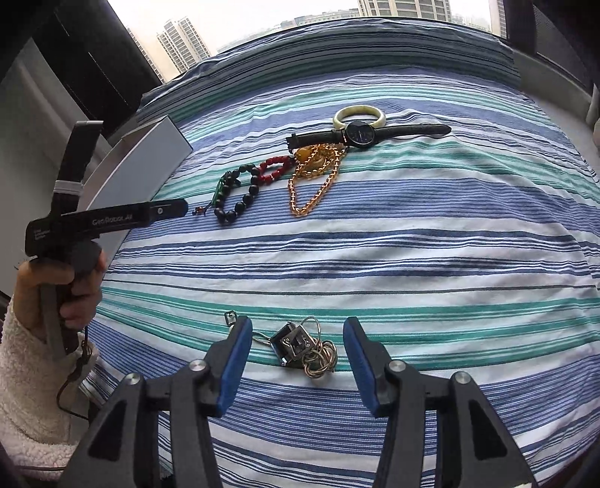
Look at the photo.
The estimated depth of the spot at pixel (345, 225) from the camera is 21 centimeters.
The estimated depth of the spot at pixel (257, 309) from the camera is 19 centimeters.
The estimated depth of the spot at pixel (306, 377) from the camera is 15 centimeters.
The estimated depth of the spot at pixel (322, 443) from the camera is 13 centimeters.
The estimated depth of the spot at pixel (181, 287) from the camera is 23 centimeters.
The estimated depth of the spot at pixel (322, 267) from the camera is 19 centimeters.
